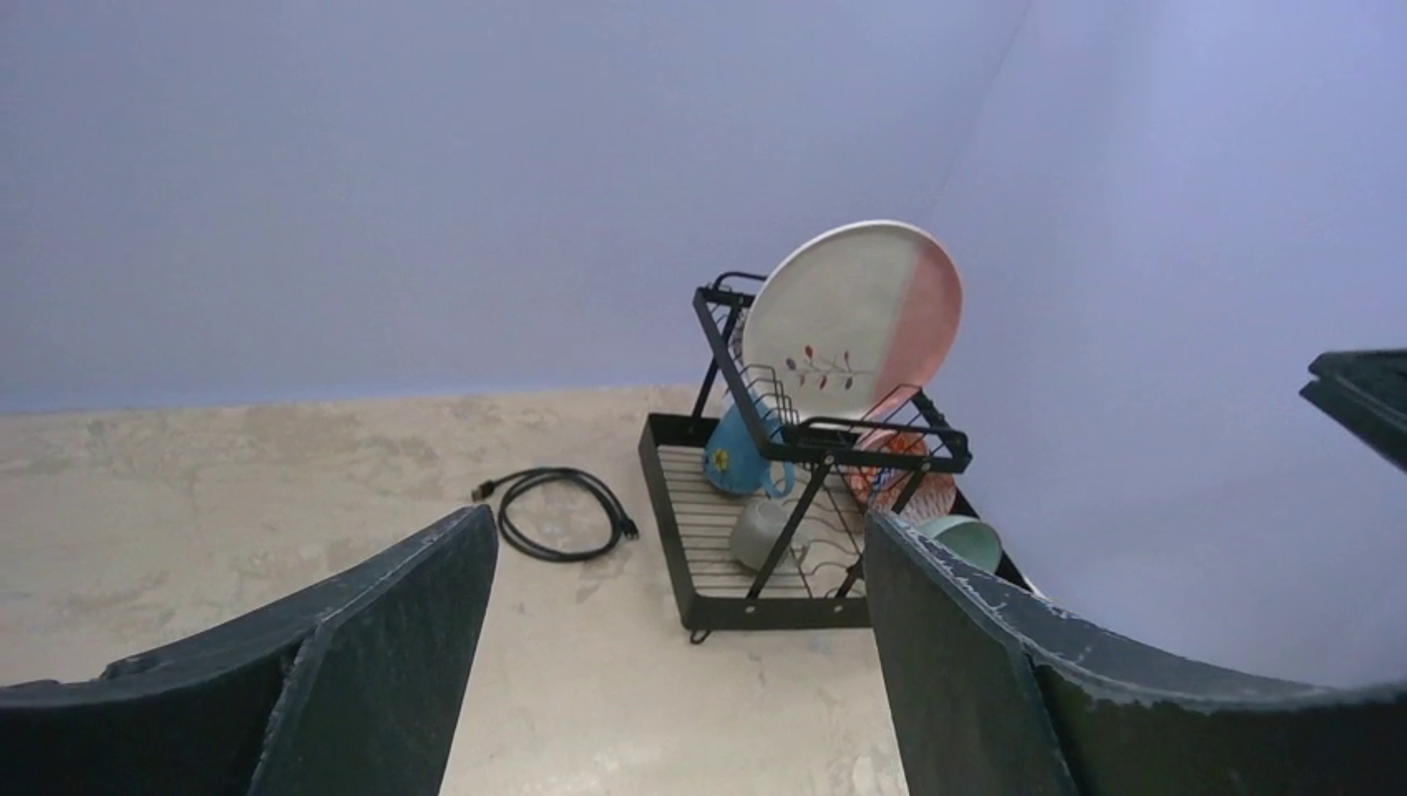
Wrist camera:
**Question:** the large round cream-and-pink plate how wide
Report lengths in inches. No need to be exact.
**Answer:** 7

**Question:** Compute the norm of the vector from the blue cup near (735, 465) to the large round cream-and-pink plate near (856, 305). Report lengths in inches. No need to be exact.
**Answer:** 11

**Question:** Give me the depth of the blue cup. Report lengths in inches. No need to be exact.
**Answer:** 33

